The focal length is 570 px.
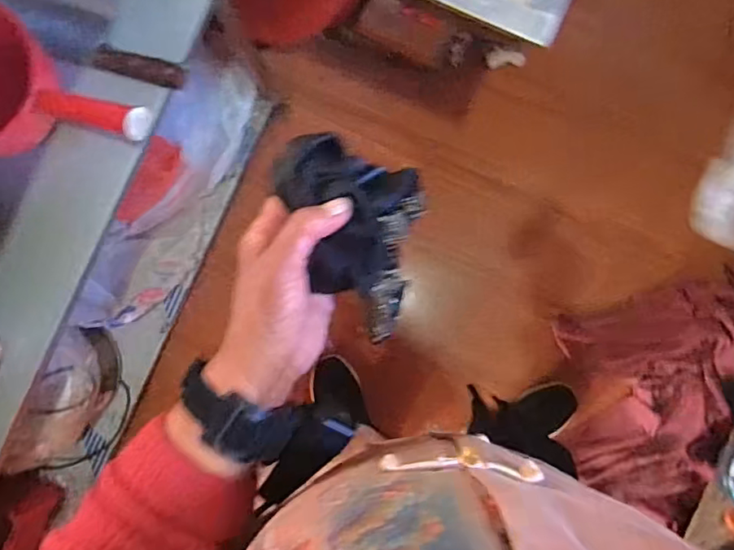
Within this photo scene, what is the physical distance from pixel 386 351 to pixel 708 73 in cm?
103.3

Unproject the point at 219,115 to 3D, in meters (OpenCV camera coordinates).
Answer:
(-0.286, -0.310, 1.099)

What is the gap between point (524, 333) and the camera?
1.22 metres

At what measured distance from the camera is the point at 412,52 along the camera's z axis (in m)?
1.21

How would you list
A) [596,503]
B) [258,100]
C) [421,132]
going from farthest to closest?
[421,132] > [258,100] > [596,503]

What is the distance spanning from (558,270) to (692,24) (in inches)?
27.87

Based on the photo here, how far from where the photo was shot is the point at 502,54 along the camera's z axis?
1213 mm

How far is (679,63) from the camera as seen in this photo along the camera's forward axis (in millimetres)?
1421

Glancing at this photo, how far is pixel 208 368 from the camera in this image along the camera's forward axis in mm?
330

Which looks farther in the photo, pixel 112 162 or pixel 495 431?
pixel 495 431

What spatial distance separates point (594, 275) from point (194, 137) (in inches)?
34.63

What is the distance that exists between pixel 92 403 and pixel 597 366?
0.99 metres

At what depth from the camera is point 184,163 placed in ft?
3.44

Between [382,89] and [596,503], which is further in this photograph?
[382,89]

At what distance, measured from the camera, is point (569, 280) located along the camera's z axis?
122.9cm

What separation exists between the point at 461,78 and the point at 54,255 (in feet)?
2.95

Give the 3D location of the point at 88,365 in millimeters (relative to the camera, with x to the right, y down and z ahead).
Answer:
(-478, 156, 974)

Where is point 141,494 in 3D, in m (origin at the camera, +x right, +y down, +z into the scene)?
(-0.118, 0.115, 0.297)

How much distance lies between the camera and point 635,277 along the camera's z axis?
1.22 m

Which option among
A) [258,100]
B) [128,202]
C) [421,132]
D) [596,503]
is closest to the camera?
[596,503]

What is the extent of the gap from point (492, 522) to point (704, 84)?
1.50 metres

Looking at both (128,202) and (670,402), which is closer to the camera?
(128,202)

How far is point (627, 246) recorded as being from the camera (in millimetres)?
1239
